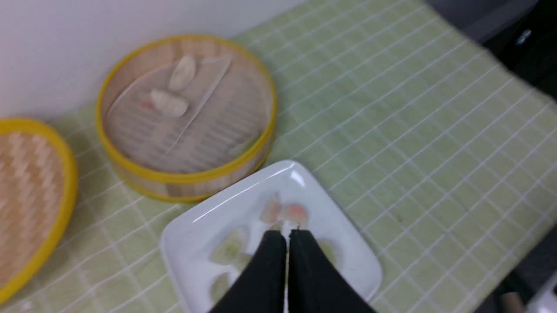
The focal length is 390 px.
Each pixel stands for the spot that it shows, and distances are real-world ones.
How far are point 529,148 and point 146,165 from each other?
2.080 ft

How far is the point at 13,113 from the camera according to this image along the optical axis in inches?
22.85

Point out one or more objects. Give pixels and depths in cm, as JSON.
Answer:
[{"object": "plate", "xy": [204, 217], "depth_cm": 54.9}, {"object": "basket", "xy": [191, 176], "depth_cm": 51.5}]

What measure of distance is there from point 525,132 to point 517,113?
0.043 m

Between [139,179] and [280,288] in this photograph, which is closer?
[280,288]

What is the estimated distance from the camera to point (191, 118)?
61.2 cm

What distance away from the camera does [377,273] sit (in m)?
0.520

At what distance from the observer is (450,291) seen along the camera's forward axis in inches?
21.26

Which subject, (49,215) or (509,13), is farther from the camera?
(509,13)

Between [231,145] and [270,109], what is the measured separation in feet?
0.263

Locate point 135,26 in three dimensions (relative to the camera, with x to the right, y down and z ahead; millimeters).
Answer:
(-223, -207, 606)

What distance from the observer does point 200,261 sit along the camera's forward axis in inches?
20.53

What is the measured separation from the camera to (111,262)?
1.694 ft

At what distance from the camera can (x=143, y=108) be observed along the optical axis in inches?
24.20

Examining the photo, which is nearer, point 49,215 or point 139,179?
point 49,215

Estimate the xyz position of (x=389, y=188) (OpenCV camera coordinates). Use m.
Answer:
(0.171, 0.042, 0.617)

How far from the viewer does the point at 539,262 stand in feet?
1.886

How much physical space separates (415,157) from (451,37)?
328 mm
